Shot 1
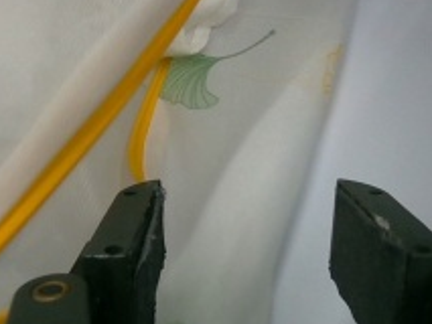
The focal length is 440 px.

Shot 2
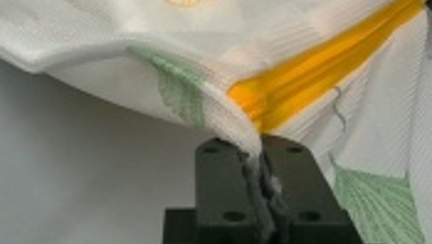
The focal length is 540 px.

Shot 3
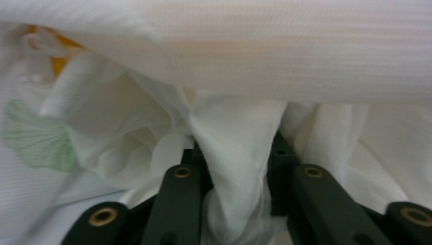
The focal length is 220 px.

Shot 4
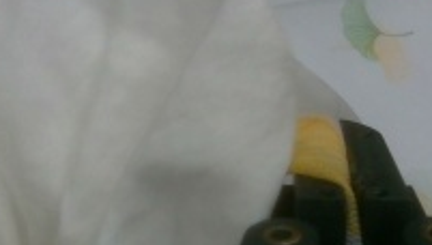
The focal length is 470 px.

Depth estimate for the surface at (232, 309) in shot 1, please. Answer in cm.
Close to 14.8 centimeters.

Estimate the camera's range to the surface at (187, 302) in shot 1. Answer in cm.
Maybe 14.7 centimeters.

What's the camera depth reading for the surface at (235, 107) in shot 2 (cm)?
It's about 11.1 centimeters away.

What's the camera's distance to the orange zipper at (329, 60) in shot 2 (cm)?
The orange zipper at (329, 60) in shot 2 sits about 17.2 centimeters away.

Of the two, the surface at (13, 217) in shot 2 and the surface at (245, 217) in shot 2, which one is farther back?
The surface at (13, 217) in shot 2 is farther.

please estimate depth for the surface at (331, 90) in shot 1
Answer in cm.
It's roughly 19.2 centimeters from the lens.

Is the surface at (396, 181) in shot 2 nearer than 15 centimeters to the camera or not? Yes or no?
No

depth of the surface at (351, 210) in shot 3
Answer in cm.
I'd say 6.0 centimeters.

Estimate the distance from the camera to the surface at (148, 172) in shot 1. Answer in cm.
Roughly 17.1 centimeters.

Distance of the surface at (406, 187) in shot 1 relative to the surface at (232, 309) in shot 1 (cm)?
Close to 8.5 centimeters.

